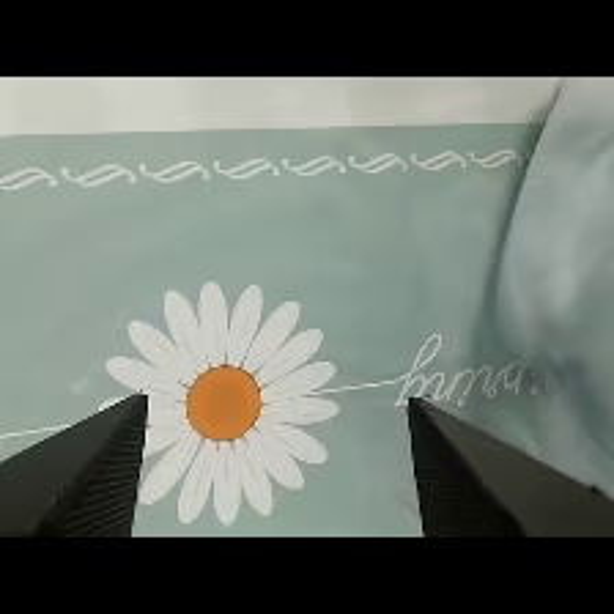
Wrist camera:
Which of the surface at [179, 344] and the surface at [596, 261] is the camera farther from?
the surface at [596, 261]
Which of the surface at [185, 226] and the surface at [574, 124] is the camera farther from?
the surface at [574, 124]
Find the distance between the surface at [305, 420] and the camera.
34.0 centimeters
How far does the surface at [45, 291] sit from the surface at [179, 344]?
6.6 centimeters
